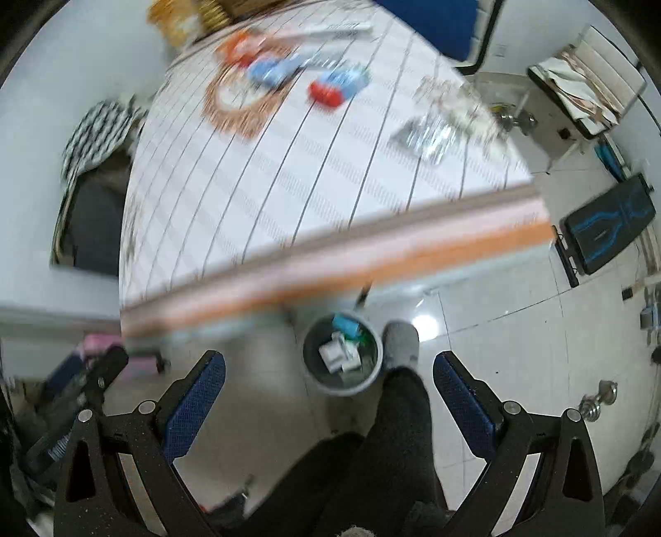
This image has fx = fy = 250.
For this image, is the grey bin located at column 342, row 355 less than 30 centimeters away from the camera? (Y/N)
N
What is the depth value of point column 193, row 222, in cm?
The camera is 31.0 centimeters from point column 193, row 222.
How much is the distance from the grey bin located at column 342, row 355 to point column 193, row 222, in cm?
They're about 58.7 centimeters apart.
